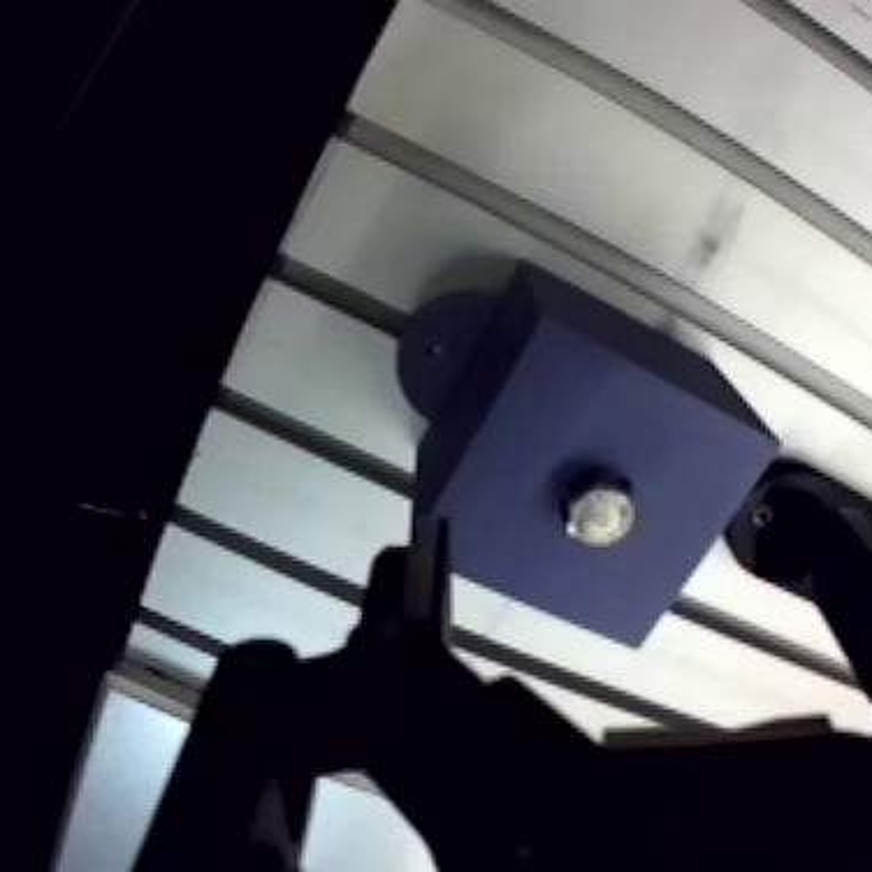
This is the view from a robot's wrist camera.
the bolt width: 0.017m
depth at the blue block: 0.224m
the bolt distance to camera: 0.230m
